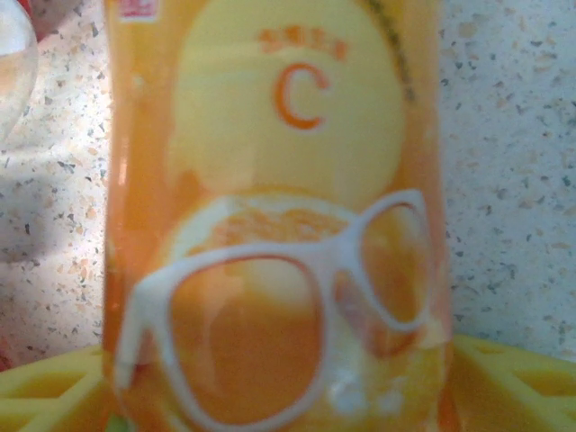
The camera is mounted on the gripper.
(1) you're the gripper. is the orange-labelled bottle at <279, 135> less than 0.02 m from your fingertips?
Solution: No.
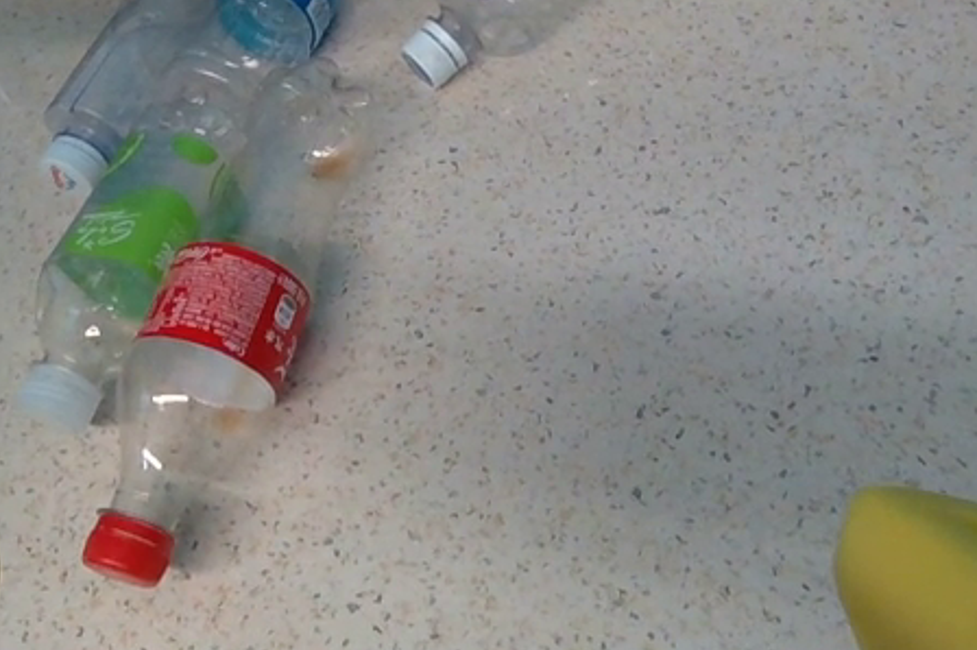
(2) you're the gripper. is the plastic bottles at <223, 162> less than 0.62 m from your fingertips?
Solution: Yes.
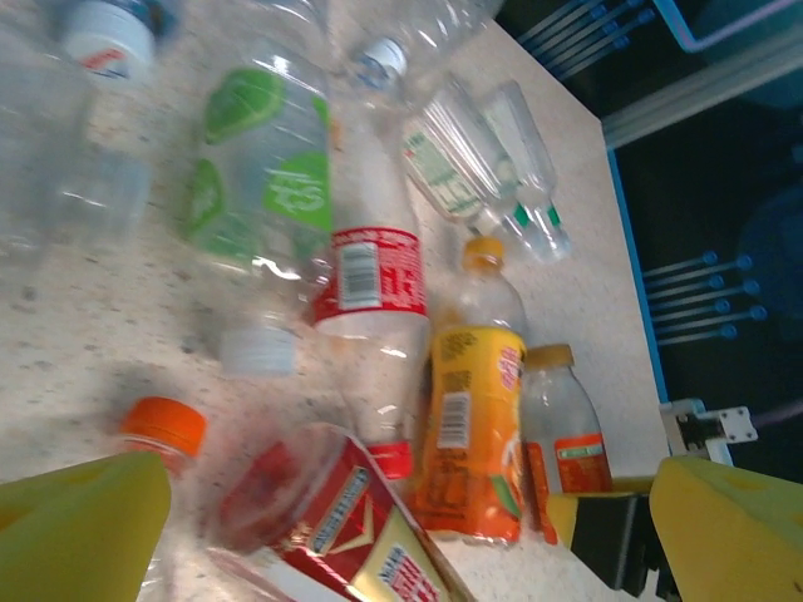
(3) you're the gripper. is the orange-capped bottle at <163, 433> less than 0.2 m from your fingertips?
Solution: Yes.
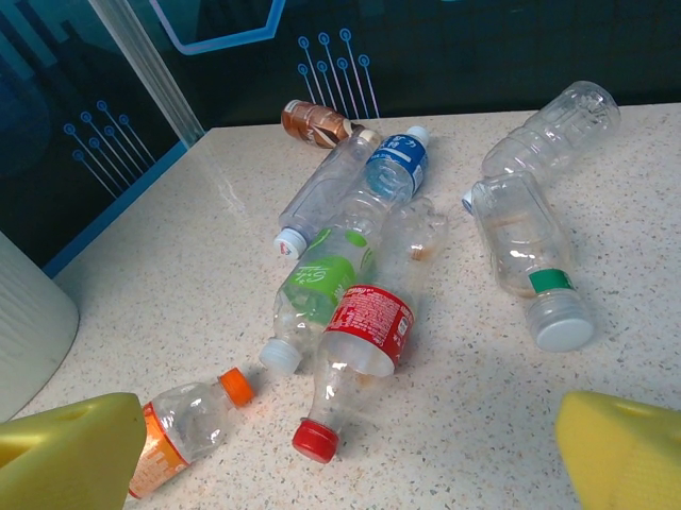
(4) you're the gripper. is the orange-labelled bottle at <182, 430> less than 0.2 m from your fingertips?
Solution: No.
